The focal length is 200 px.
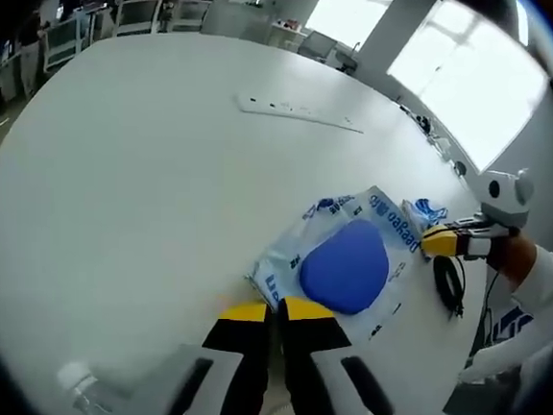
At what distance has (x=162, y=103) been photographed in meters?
0.22

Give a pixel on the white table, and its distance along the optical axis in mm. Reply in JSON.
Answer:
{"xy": [136, 173], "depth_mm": 154}

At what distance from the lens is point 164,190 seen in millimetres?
158

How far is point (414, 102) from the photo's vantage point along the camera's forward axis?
1.82m

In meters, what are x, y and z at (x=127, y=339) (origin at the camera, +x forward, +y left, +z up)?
(0.084, 0.099, -0.087)

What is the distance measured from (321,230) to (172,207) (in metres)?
0.13

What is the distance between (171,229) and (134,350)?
0.10 m

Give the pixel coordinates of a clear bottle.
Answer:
[84, 389]

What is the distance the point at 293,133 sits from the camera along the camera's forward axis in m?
0.28

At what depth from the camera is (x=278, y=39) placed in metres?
2.42

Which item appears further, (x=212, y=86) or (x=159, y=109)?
(x=212, y=86)

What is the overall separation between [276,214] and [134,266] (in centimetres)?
13.1

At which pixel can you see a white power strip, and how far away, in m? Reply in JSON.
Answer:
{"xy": [300, 112], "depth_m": 0.333}

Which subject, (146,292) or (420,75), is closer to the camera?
(146,292)

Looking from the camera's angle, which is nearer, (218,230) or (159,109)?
(218,230)

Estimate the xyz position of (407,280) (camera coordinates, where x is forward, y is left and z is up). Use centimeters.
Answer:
(21.1, -17.1, -9.5)

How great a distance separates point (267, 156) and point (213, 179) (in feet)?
0.25

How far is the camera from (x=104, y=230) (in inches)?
4.56

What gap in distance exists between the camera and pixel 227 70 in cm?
34.6

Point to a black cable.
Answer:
[448, 283]

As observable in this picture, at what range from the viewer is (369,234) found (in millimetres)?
186
